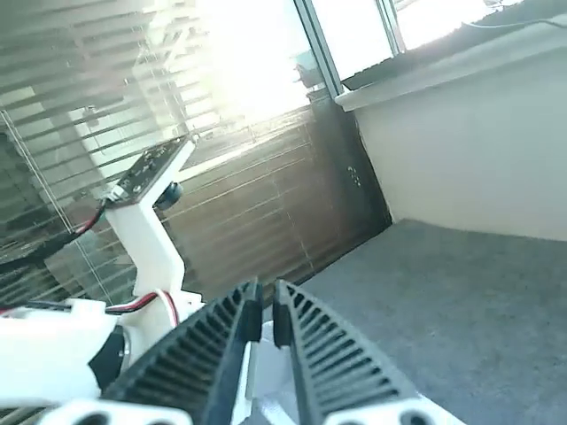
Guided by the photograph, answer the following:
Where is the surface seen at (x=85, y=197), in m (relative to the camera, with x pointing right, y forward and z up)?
(-0.338, 0.646, 0.024)

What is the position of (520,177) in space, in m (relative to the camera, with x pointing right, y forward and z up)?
(0.302, 0.538, 0.047)

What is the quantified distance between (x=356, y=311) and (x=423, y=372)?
163 mm

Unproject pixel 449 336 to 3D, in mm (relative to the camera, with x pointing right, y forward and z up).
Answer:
(169, 439, -136)

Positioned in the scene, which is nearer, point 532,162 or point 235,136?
point 532,162

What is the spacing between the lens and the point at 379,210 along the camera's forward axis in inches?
33.33

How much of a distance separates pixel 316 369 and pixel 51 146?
0.678m

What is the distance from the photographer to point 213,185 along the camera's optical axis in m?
0.719

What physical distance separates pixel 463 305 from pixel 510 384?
138 millimetres

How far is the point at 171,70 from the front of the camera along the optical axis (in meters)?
0.691

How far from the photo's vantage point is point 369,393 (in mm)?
85

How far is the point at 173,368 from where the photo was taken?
0.298 ft

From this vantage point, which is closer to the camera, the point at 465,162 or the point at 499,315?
the point at 499,315

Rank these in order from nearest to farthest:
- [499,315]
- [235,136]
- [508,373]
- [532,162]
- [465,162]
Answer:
1. [508,373]
2. [499,315]
3. [532,162]
4. [465,162]
5. [235,136]

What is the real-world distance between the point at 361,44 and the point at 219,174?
1.199 feet

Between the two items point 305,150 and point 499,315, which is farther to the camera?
point 305,150

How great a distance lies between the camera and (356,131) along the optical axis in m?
0.819

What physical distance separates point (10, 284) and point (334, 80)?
657mm

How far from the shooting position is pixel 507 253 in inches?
21.67

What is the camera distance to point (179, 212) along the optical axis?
700mm

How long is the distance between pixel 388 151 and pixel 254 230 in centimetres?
29.2

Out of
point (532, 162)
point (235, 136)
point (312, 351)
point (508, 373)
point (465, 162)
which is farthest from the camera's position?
point (235, 136)

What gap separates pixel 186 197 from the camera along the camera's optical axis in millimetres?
703
